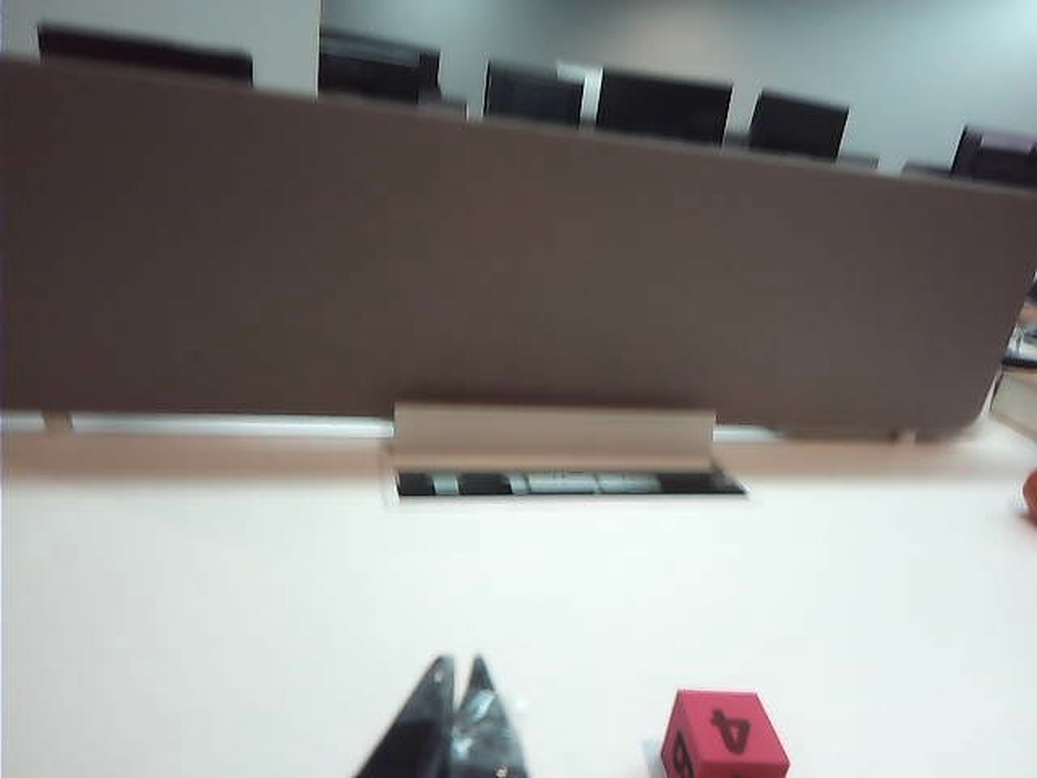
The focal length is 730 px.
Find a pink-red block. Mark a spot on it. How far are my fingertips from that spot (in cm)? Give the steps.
Where the fingertips would meet: pixel (460, 685), depth ≈ 9.5 cm
Pink-red block: pixel (721, 736), depth ≈ 40.5 cm
Ahead = object depth − fingertip depth = 40.5 − 9.5 = 31.0 cm
Right of the fingertips ≈ 11.3 cm
Down from the fingertips ≈ 15.1 cm
Distance = √(ahead² + right² + down²) = √(31.0² + 11.3² + 15.1²) = 36.3 cm
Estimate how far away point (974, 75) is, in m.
4.808
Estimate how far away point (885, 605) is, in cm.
63.1
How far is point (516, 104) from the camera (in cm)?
421.9
